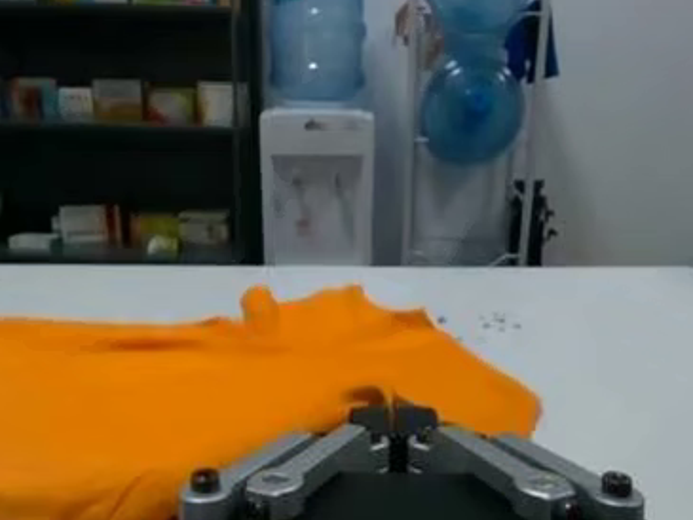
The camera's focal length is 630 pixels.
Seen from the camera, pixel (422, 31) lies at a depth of 161 cm.
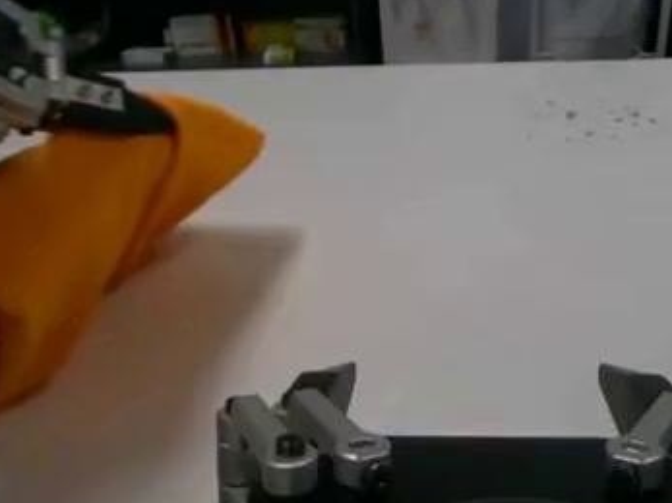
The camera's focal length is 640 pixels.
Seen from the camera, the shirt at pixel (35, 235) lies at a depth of 29 cm.
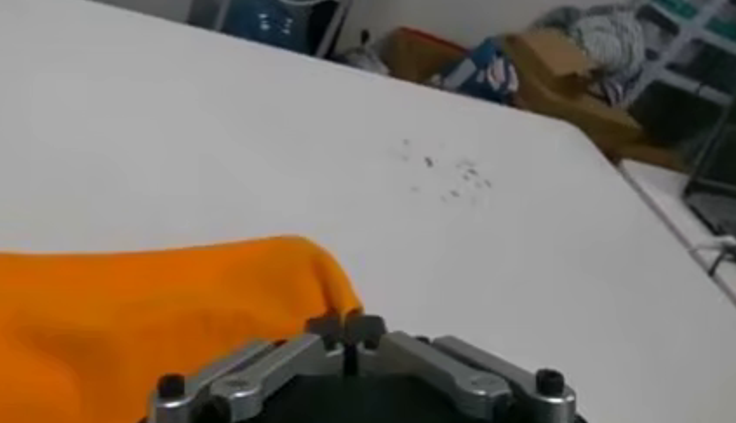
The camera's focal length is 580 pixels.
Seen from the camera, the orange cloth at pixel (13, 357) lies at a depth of 25 cm.
